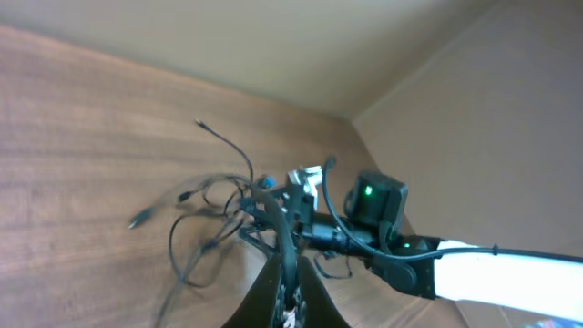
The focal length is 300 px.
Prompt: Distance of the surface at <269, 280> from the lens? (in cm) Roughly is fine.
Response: 7

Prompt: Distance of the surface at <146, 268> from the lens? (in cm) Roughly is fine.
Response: 38

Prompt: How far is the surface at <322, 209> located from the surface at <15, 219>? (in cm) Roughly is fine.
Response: 54

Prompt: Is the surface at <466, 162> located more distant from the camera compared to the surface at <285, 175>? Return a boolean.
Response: True

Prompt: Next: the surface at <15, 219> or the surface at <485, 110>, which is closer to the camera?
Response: surface at <15, 219>

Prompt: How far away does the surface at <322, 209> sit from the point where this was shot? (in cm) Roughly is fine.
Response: 70

